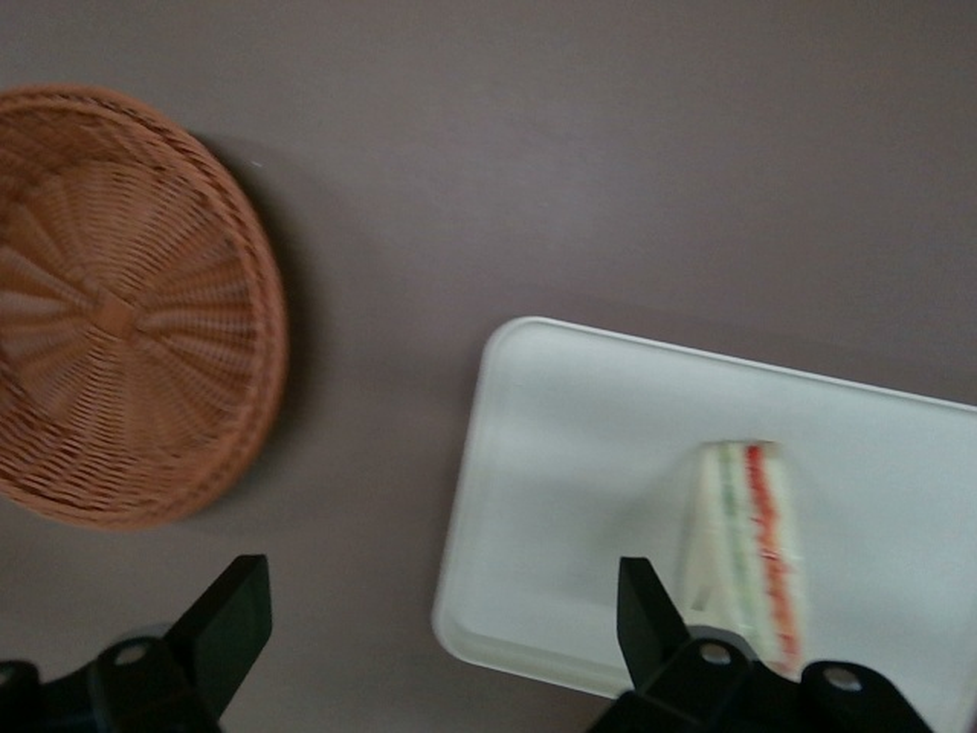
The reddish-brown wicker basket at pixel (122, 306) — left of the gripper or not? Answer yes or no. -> Yes.
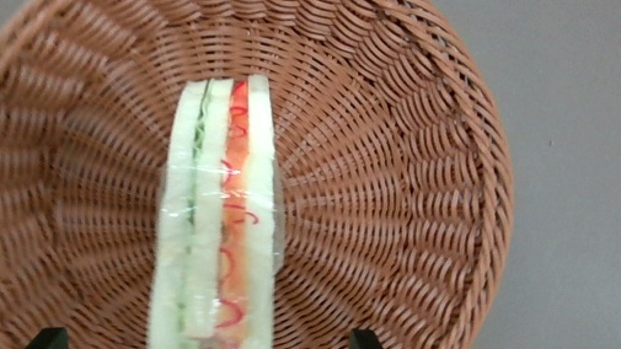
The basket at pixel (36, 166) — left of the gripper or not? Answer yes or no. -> Yes.
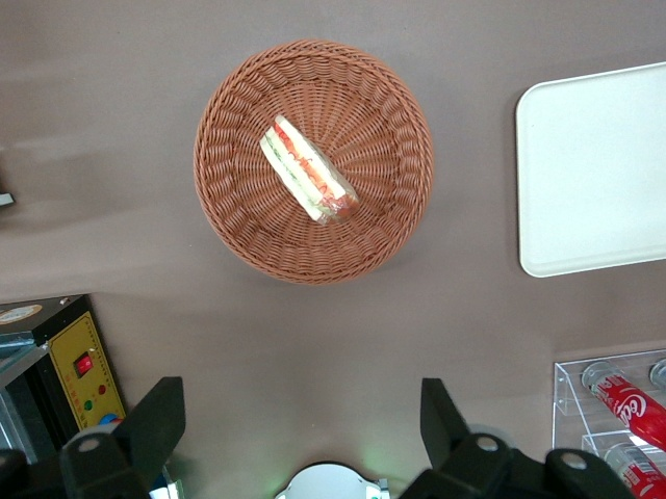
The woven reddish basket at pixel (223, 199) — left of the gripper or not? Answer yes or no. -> Yes.
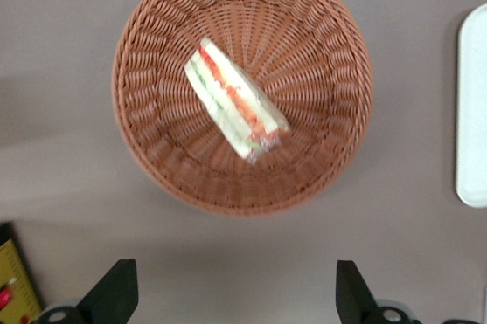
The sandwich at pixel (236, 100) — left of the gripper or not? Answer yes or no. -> Yes.
